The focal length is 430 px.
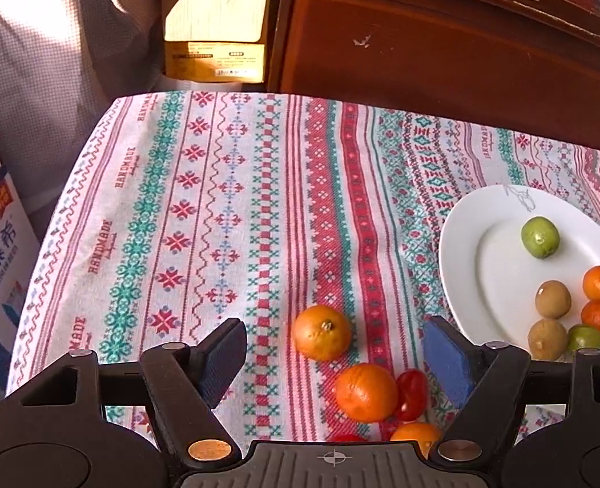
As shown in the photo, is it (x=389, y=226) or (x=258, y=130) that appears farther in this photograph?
(x=258, y=130)

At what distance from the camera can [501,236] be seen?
30.5 cm

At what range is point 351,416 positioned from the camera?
0.666 feet

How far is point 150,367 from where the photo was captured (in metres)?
0.090

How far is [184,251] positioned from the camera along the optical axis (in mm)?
263

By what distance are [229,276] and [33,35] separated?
13.74 inches

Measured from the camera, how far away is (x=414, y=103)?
0.381 m

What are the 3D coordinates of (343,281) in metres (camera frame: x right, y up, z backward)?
(0.028, -0.024, -0.268)

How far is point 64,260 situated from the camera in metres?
0.240

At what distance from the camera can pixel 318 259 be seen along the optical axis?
26.8 centimetres

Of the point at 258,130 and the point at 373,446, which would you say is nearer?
the point at 373,446

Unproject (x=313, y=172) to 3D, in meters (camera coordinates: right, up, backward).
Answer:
(0.010, 0.055, -0.325)

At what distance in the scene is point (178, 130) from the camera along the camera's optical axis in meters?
0.328

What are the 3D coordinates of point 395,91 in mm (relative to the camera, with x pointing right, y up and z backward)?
(88, 142, -372)

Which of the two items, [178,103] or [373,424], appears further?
[178,103]

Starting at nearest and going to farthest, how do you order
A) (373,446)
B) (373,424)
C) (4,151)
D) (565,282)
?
(373,446)
(373,424)
(565,282)
(4,151)

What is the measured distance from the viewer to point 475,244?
11.49 inches

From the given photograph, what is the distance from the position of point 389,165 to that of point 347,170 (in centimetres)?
3.7

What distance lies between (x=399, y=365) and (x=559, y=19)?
1.032 feet

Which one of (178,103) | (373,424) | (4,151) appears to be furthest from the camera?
(4,151)

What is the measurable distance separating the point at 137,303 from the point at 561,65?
0.411 m

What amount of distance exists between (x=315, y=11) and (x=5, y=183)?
38.4cm

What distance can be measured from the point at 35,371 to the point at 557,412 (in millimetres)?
302
